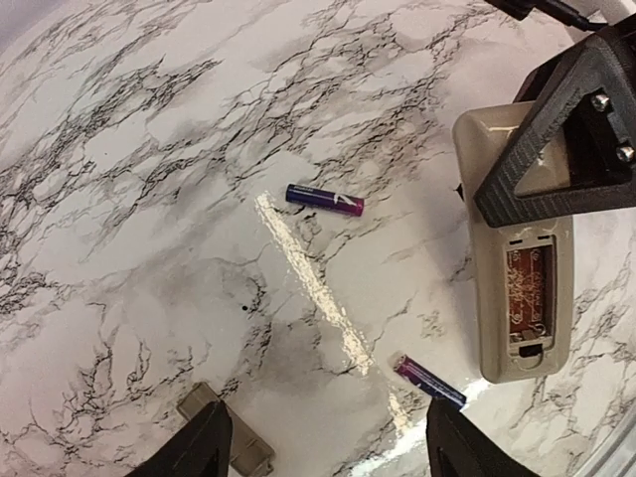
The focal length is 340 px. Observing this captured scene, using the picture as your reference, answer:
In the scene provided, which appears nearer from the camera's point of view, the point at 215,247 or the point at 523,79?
the point at 215,247

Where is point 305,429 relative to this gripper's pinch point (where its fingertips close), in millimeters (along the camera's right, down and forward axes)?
(-11, 42, 62)

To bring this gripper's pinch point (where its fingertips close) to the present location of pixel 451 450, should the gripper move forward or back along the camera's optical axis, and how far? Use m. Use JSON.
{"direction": "back", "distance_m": 0.022}

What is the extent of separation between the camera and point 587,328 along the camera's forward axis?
0.165 metres

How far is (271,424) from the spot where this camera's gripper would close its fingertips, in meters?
0.080

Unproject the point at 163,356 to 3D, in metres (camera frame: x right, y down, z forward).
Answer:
(-0.089, 0.062, 0.166)

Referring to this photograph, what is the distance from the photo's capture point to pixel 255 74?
0.717ft

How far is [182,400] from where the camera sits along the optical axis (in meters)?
0.156

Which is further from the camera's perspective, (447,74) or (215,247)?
(447,74)

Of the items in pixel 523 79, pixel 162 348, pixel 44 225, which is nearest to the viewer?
pixel 162 348

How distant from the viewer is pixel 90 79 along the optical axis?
0.228 metres

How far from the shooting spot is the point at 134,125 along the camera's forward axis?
0.685 ft

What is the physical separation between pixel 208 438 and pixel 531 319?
5.75 inches

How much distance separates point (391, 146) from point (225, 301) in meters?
0.134

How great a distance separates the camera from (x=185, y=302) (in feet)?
0.571

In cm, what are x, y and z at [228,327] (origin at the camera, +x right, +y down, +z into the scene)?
(-5.1, 4.4, 17.0)

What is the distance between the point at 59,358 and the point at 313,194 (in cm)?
19.6

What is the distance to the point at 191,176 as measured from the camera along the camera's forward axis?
0.195 m

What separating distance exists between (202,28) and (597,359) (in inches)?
15.57

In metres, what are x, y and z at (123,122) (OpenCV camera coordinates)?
(-0.151, -0.093, 0.211)

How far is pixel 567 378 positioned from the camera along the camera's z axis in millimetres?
157

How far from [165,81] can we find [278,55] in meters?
0.091

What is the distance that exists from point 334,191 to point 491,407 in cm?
15.3

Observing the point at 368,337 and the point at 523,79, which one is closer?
the point at 368,337

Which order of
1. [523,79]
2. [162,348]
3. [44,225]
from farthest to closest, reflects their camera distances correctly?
[523,79] > [44,225] > [162,348]

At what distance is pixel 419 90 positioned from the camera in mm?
213

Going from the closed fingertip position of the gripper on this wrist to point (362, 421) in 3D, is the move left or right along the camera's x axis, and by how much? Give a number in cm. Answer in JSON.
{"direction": "right", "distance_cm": 1.9}
